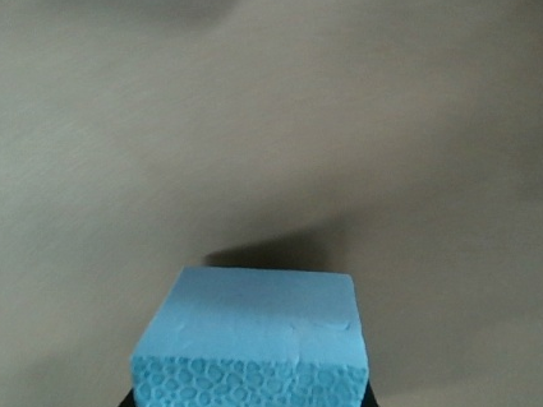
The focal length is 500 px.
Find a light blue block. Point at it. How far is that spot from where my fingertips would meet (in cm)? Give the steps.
Where the fingertips would meet: at (255, 402), depth ≈ 16.4 cm
Light blue block: at (249, 360), depth ≈ 11.8 cm
Forward = object depth - fingertip depth = 11.8 - 16.4 = -4.6 cm
Right of the fingertips ≈ 0.2 cm
Down from the fingertips ≈ -2.8 cm
Distance = √(forward² + right² + down²) = √((-4.6)² + 0.2² + (-2.8)²) = 5.4 cm
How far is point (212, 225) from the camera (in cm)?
18.1
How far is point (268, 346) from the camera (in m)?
0.125
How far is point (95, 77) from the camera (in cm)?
17.0
